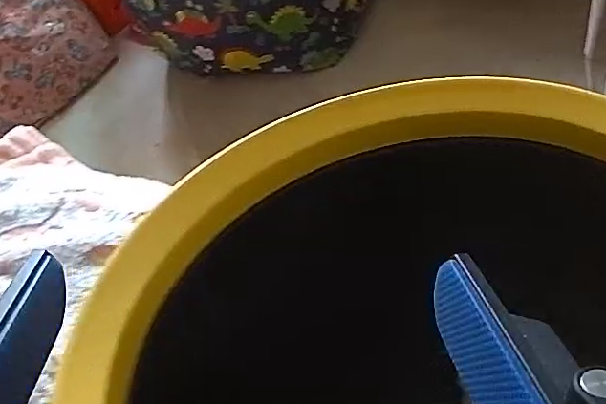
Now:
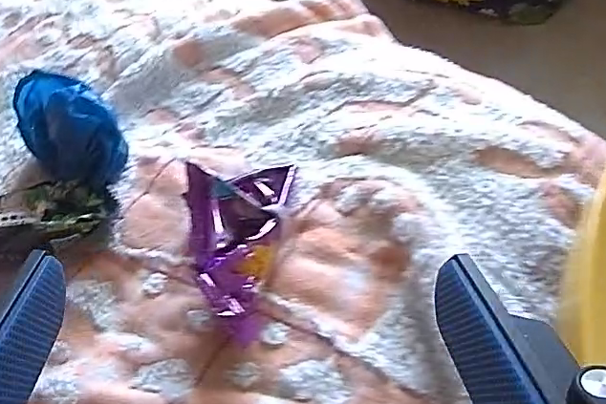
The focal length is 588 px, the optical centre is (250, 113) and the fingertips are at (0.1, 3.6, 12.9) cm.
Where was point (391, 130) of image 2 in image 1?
[19, 251]
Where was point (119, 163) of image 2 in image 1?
out of view
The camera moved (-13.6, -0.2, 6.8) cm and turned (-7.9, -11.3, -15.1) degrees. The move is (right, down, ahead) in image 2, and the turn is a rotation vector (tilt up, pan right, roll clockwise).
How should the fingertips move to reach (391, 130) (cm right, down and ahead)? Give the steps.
In image 1: (19, 251)
Lens distortion: too large to triangulate
Depth ~ 25.1 cm
Right of the camera = (x - centre x) * depth / focal length = (391 - 250) * 25.1 / 588 = 6.0 cm
Down from the camera = (y - centre y) * depth / focal length = (130 - 113) * 25.1 / 588 = 0.7 cm
Offset = (right, down, depth) - fingertips = (6.0, 0.7, 25.1) - (0.1, 3.6, 12.9) = (5.9, -2.9, 12.2) cm
Between the fingers? no
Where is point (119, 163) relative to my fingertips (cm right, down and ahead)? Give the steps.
In image 1: out of view, so can't triangulate
Depth ~ 26.9 cm
Right of the camera ~ -6.1 cm
Down from the camera ~ 2.4 cm
Offset = (right, down, depth) - fingertips = (-6.1, 2.4, 26.9) - (0.1, 3.6, 12.9) = (-6.2, -1.2, 14.0) cm
Between the fingers? no
